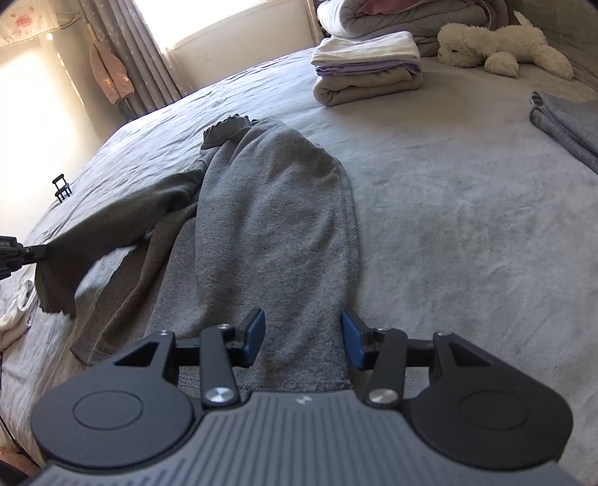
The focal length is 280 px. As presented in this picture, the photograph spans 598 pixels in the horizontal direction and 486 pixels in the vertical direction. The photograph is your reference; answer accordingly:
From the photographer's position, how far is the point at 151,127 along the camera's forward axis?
1063mm

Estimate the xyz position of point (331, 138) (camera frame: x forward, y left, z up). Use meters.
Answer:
(0.361, -0.041, 0.152)

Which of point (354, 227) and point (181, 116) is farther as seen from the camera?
point (181, 116)

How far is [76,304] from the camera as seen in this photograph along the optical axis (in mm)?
289

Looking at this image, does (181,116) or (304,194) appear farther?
(181,116)

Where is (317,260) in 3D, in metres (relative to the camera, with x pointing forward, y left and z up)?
(0.209, -0.011, -0.009)

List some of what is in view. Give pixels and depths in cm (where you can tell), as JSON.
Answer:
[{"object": "grey-sheeted bed", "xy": [467, 209], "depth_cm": 19.7}, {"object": "white plush toy", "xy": [501, 47]}, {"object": "grey fleece garment", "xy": [277, 232], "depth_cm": 24.1}]

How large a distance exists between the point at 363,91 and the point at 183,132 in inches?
20.56

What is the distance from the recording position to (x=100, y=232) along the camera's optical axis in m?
0.261

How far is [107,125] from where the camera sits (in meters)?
2.047

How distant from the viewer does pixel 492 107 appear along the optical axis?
0.303 metres

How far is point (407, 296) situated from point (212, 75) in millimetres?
2823

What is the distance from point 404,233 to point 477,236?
0.191 feet

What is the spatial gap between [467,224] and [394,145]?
5.98 inches

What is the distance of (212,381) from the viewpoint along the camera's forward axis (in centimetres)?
6.6

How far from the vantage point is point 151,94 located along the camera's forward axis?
7.008ft

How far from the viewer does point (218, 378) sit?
0.067 m

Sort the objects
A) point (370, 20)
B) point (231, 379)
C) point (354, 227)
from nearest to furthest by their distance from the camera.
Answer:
point (231, 379) < point (354, 227) < point (370, 20)
